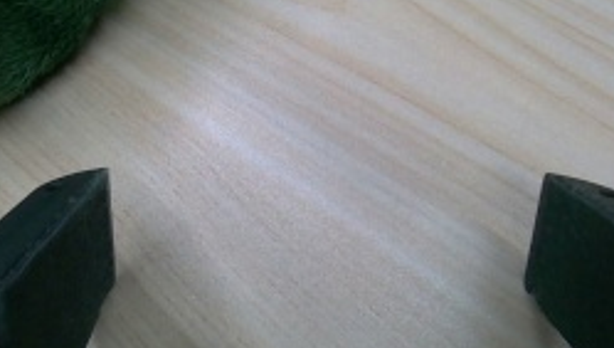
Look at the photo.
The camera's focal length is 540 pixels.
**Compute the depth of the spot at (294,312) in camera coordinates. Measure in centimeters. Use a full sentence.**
Looking through the camera, the spot at (294,312) is about 10.2 centimeters away.

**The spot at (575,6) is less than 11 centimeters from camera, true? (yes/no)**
No.

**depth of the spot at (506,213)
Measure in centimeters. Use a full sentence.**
The spot at (506,213) has a depth from the camera of 11.4 centimeters.

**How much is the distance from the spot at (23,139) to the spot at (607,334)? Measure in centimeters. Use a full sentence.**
The segment joining the spot at (23,139) and the spot at (607,334) has a length of 11.4 centimeters.

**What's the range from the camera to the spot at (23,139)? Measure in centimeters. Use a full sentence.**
The spot at (23,139) appears at a camera distance of 11.5 centimeters.

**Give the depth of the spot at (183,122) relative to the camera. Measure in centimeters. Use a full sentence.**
From where the picture was taken, the spot at (183,122) is about 12.0 centimeters away.

